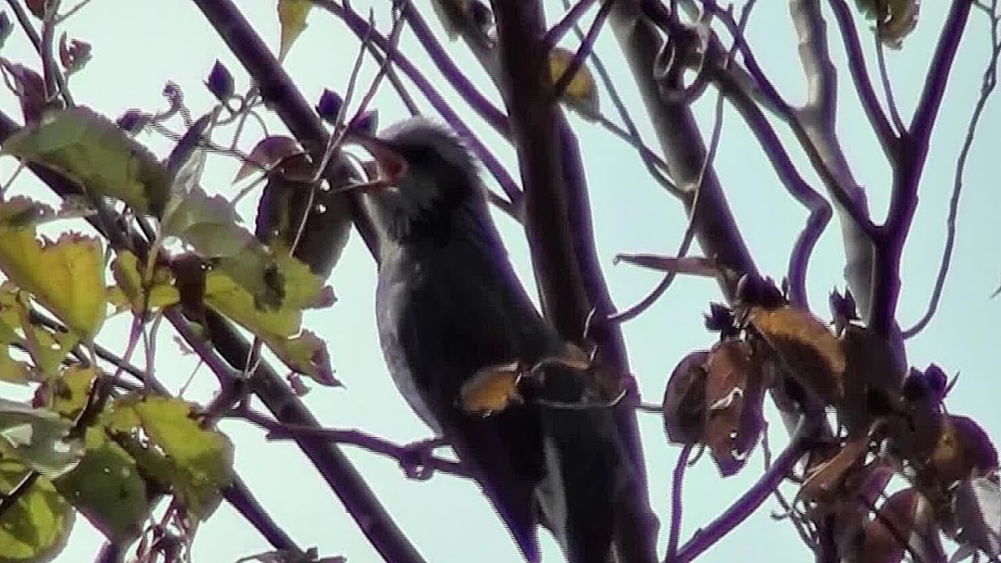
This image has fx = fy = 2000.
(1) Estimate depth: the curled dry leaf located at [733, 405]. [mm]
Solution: 665 mm
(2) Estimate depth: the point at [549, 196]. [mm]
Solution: 821 mm
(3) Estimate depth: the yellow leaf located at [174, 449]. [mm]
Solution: 588 mm
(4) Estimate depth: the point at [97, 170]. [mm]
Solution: 553 mm
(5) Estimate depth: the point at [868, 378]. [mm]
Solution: 657 mm
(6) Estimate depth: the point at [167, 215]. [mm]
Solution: 553 mm
